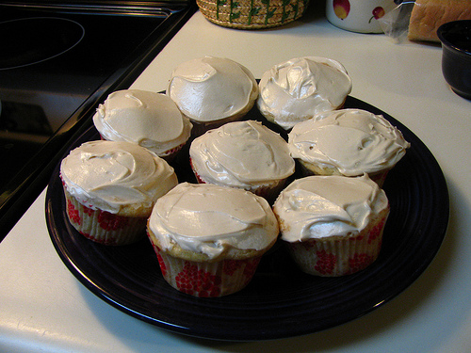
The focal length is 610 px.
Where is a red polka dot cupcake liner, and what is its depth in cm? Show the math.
Position in the image: (206, 275)
Endpoints: (161, 271), (252, 277)
Apparent size = sqrt((252 - 161)^2 + (277 - 271)^2) = 91 px
Physical size ≈ 5.6 cm
Depth = focal length * physical size / apparent size = 610 * 5.6 / 91 = 37.5 cm
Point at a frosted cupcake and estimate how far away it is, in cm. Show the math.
Position in the image: (210, 237)
Endpoints: (152, 243), (278, 230)
Apparent size = sqrt((278 - 152)^2 + (243 - 230)^2) = 127 px
Physical size ≈ 7.7 cm
Depth = focal length * physical size / apparent size = 610 * 7.7 / 127 = 37.0 cm
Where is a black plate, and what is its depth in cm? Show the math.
Position in the image: (275, 272)
Endpoints: (86, 286), (442, 238)
Apparent size = sqrt((442 - 86)^2 + (286 - 238)^2) = 359 px
Physical size ≈ 21.9 cm
Depth = focal length * physical size / apparent size = 610 * 21.9 / 359 = 37.2 cm
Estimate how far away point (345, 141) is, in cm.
43.0
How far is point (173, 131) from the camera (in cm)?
46.2
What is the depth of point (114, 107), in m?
0.460
